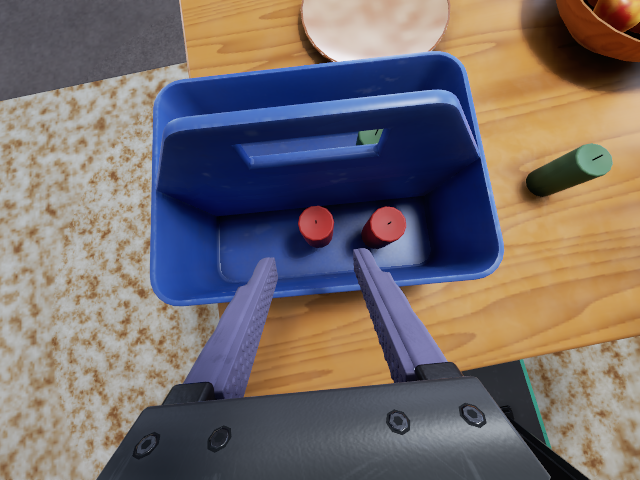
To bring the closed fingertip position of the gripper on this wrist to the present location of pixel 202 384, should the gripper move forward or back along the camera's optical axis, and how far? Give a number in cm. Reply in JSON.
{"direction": "back", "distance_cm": 9.8}

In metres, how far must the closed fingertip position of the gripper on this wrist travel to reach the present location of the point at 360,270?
0.039

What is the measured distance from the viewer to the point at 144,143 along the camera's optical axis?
1.231 metres

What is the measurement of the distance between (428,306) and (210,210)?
1.120ft

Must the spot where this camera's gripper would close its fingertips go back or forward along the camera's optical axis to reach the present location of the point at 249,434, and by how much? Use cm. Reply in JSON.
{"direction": "back", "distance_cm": 11.9}

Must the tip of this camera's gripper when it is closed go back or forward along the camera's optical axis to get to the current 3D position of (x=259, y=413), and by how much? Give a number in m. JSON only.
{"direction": "back", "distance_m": 0.115}

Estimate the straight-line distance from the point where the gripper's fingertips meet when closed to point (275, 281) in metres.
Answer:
0.030

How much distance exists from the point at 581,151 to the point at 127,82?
186.4 centimetres

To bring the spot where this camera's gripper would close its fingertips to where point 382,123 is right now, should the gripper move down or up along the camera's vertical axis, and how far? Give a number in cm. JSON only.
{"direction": "up", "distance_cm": 10.3}

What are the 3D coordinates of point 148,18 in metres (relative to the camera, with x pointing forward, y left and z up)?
(1.352, 0.986, 1.273)

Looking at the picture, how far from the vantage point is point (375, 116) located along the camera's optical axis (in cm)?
16.6

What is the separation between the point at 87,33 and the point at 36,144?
70.7 centimetres

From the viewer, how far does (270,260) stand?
15.9cm

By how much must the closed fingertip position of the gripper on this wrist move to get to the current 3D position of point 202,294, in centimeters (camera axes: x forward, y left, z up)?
(9.6, 12.8, -4.4)

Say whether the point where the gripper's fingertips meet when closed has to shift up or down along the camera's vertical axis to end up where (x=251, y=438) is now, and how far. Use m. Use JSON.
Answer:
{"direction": "down", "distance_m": 0.024}

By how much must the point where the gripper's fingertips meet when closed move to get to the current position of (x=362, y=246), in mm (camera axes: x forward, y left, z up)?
(185, -67, 7)

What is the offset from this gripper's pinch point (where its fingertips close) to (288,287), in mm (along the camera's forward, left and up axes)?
(86, 30, -34)

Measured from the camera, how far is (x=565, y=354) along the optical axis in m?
1.005

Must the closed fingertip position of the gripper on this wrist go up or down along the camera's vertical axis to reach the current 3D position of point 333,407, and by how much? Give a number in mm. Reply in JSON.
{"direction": "down", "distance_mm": 20}

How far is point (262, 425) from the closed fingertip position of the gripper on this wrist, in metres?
0.120
